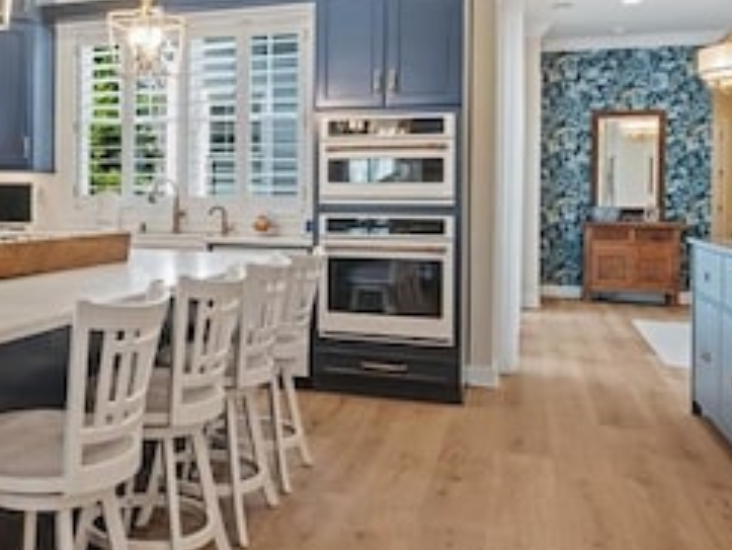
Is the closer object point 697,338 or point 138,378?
point 138,378

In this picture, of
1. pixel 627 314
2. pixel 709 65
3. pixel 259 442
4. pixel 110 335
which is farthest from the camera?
pixel 627 314

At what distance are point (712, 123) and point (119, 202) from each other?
24.6ft

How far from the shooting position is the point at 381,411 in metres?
5.36

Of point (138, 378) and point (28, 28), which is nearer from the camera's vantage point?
point (138, 378)

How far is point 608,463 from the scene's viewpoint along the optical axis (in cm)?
464

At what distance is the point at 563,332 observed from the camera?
29.0 feet

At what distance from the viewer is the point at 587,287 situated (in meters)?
11.2

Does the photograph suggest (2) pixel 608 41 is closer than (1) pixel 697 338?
No

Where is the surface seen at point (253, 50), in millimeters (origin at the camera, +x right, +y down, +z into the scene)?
(-784, -1558, 6130)

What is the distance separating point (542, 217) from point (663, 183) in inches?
52.4

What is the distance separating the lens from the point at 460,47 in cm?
541

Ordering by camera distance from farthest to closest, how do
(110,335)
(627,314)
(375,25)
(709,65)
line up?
1. (627,314)
2. (709,65)
3. (375,25)
4. (110,335)

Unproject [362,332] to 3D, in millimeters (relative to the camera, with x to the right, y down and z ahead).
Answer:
(-60, 336, 5658)

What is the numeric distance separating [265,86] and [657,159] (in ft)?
21.3

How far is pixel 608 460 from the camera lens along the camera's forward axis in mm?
4687

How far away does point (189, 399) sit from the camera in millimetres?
2735

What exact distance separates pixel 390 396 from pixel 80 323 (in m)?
3.85

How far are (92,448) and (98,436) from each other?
7 cm

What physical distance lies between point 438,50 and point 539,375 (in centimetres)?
248

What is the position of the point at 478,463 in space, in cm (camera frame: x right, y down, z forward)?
(46, 85, 447)

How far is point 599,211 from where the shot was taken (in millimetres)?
11309

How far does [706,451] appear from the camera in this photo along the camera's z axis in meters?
4.96
